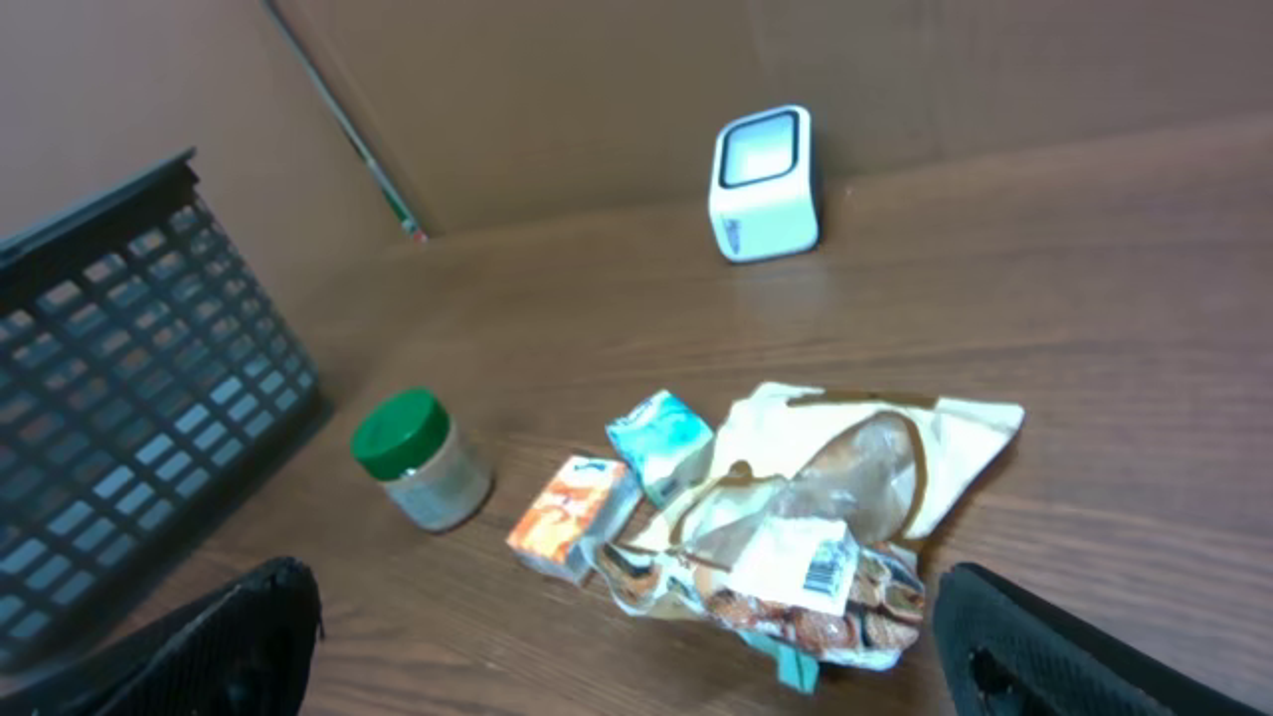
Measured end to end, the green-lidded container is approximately 98 mm.
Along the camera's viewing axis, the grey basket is 548 mm out.
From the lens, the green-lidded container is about 419 mm away.
